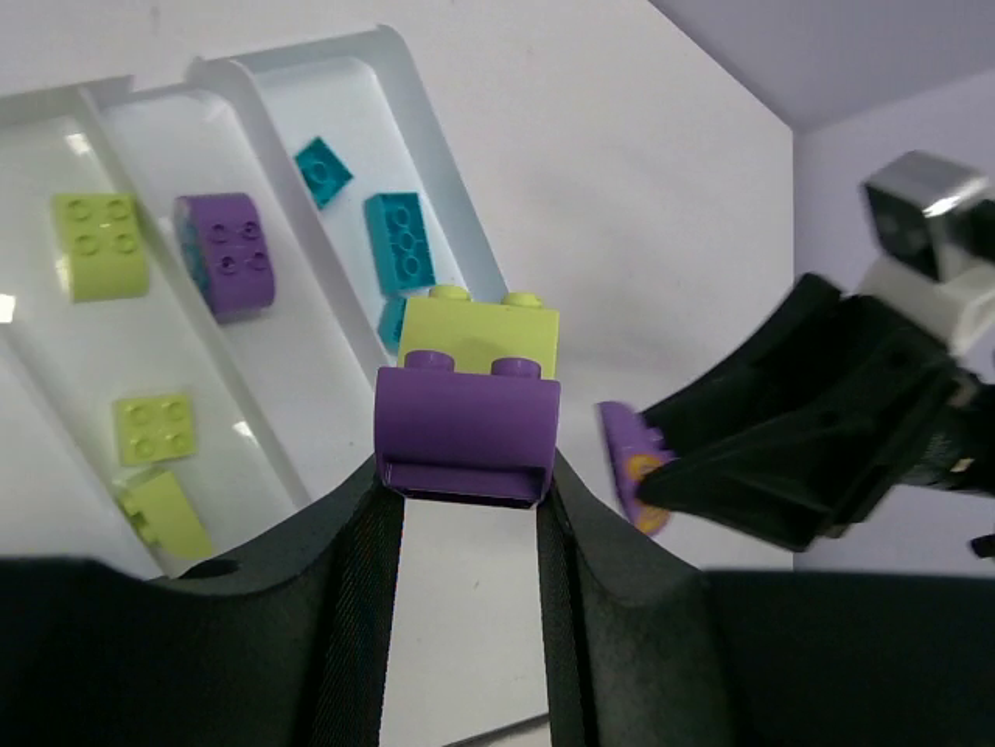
- Would a person carrying the lime studded brick near (479,330) over to the purple rounded brick near (230,252) have to move it toward the right or the left side of the photo?
A) left
B) right
- A
- Which side of the image would the glossy purple curved brick near (467,428) move toward on its way to the purple rounded brick near (230,252), the left or the right?
A) left
B) right
- A
- Against the purple rounded brick near (230,252) as a reference, what is the depth of the glossy purple curved brick near (467,428) relative to the camera? Choose farther or closer.
A) closer
B) farther
- A
- Up or down in the image: which way must the glossy purple curved brick near (467,428) move to reach the purple rounded brick near (230,252)?
A) down
B) up
- B
- Is the glossy purple curved brick near (467,428) less than 2 cm wide from edge to edge?
A) No
B) Yes
- A
